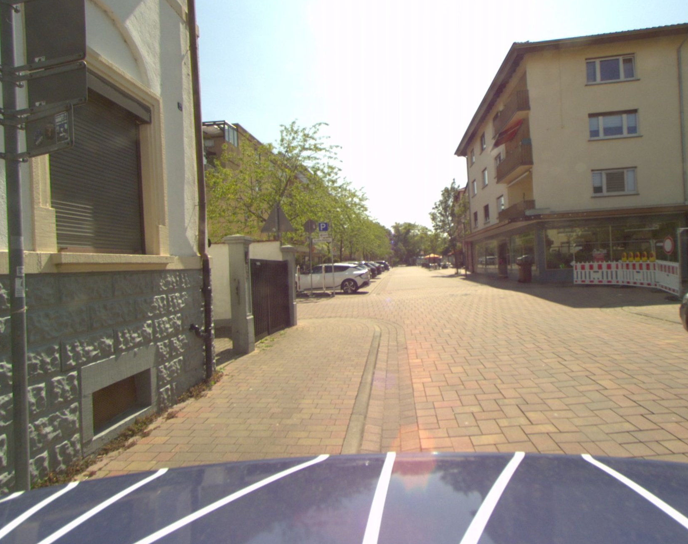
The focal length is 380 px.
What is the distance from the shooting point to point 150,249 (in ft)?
13.6

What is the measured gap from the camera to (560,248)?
2486cm

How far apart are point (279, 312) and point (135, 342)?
16.2 ft

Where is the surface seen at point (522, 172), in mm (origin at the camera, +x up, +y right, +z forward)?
(5410, 9805, 19408)

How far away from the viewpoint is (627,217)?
17007 mm

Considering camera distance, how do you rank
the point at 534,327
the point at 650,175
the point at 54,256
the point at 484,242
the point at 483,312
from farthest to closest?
the point at 484,242 > the point at 650,175 > the point at 483,312 > the point at 534,327 > the point at 54,256

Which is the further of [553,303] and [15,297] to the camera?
[553,303]

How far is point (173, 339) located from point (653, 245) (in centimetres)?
1901

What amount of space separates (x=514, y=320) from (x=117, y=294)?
27.0ft

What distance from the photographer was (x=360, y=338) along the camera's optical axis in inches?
323

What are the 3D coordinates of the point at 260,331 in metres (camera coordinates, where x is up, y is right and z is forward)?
(-1.12, -1.49, 7.46)

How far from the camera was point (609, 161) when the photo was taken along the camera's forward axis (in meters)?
17.1

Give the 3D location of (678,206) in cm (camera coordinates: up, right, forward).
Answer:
(317, 1628, 1634)

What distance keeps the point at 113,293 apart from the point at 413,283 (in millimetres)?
22282

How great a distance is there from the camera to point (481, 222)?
99.2 feet

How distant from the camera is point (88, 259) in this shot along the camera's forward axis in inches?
140

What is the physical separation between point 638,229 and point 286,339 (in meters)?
21.9

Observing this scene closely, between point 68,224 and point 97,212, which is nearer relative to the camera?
point 68,224

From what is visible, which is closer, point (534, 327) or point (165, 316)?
point (165, 316)

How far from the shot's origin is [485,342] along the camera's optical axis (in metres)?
7.02

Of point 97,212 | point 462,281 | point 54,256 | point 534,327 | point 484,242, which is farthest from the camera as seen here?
point 484,242

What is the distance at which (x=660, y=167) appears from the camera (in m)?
16.5

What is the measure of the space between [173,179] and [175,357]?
1.99 metres
